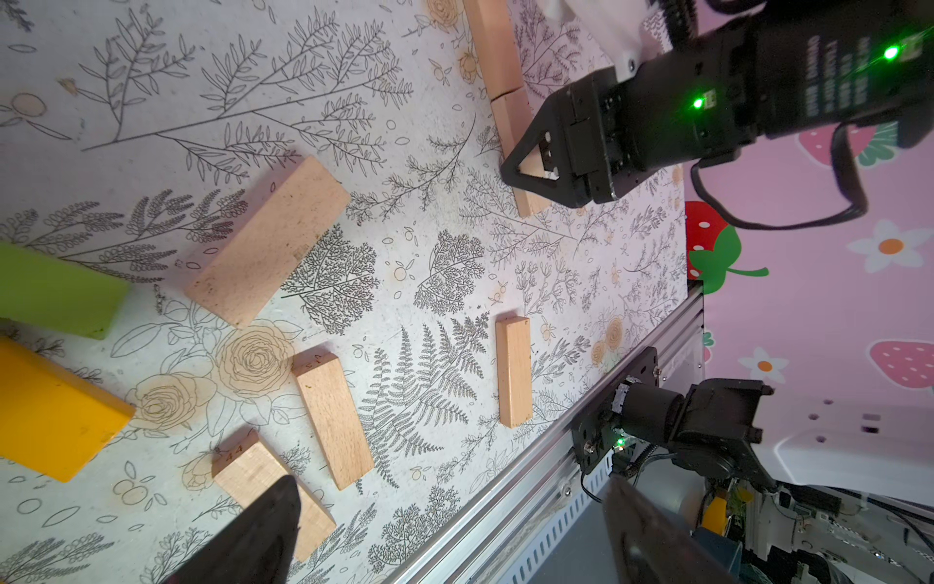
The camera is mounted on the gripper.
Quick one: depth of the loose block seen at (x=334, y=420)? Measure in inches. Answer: 7.6
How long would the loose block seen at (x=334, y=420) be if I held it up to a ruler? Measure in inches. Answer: 3.2
